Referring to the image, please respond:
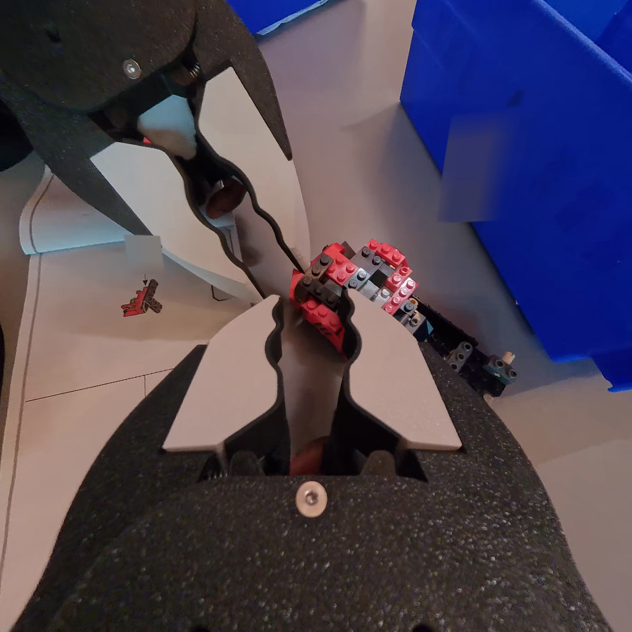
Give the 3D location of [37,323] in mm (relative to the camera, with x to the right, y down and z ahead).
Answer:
(-160, 4, 152)

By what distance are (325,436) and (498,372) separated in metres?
0.10

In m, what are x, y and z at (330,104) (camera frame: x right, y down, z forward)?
(0.014, -0.198, 0.248)

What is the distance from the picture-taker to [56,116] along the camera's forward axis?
9.9cm

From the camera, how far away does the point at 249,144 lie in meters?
0.12

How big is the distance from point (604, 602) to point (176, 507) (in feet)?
0.66

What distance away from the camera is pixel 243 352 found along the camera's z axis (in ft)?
0.29

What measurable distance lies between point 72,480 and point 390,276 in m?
0.19

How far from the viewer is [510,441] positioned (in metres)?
0.06

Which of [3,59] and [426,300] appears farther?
[426,300]

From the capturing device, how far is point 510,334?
0.564ft

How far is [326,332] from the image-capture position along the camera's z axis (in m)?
0.15

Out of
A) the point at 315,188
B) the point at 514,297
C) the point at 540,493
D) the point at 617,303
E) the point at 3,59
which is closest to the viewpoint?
the point at 540,493

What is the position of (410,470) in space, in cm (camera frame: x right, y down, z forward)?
(2.2, 3.6, 6.2)

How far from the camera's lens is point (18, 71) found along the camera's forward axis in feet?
0.30

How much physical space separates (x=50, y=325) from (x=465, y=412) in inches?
8.25

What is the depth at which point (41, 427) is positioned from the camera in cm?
13.3

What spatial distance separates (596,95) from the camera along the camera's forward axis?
0.11 m

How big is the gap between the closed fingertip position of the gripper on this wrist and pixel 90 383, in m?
0.13

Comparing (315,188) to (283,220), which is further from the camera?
(315,188)

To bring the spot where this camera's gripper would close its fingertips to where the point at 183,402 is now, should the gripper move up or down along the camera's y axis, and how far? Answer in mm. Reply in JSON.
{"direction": "down", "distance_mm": 33}

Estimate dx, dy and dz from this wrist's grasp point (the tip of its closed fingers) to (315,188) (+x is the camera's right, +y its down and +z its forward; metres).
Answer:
(0.001, -0.090, 0.064)

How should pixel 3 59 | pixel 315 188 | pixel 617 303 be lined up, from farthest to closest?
pixel 315 188 → pixel 617 303 → pixel 3 59

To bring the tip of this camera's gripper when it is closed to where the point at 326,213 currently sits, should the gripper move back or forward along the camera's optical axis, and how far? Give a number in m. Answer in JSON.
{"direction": "forward", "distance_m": 0.055}

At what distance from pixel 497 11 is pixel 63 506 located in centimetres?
32.4

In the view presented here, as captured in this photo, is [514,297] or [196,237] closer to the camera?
[196,237]

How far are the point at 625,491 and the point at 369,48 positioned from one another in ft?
1.40
